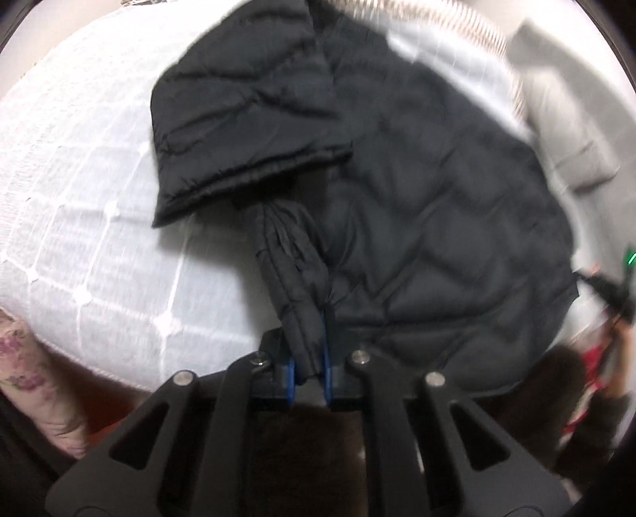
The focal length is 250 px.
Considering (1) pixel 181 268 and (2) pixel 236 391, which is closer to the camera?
(2) pixel 236 391

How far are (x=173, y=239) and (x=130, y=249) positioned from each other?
0.03 metres

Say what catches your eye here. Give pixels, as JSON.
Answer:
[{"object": "green light", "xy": [632, 258]}, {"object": "white quilted bedspread", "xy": [92, 207]}, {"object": "black quilted puffer jacket", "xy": [417, 207]}]

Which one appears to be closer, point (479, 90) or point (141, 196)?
point (141, 196)

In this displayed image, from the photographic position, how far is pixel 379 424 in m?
0.05

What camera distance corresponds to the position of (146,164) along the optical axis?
6.41 inches

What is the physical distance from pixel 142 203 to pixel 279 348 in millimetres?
150

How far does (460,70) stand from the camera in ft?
1.86

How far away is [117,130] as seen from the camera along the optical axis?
168 millimetres

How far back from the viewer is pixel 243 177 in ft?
0.41

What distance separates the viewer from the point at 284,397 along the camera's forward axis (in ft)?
0.22

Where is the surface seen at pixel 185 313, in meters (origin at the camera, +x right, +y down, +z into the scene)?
(-0.079, 0.038, 0.138)

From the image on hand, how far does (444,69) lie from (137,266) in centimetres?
94.5

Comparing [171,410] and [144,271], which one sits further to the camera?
[144,271]

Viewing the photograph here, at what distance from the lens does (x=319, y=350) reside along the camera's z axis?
3.55 inches

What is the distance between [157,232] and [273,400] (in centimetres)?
14.1

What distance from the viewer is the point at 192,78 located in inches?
5.86

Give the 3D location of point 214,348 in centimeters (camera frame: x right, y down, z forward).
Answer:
(-5.9, 5.9, 13.6)
